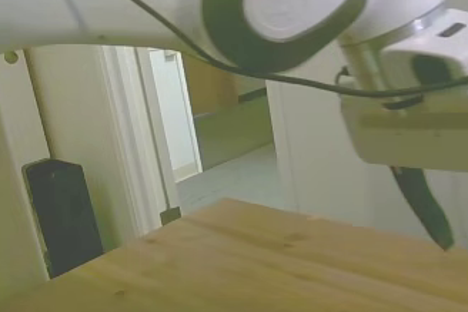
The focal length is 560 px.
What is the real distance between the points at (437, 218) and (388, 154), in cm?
8.0
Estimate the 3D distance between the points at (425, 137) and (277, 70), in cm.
14.2
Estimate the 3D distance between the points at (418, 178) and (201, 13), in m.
0.25
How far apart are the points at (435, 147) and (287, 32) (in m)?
0.16
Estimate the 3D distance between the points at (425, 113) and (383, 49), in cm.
6.8
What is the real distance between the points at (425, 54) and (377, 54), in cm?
4.0
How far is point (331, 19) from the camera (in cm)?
36.3
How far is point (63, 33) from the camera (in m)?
0.42
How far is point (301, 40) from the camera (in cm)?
36.0
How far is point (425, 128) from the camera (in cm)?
44.1
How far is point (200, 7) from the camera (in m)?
0.37
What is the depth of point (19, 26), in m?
0.38
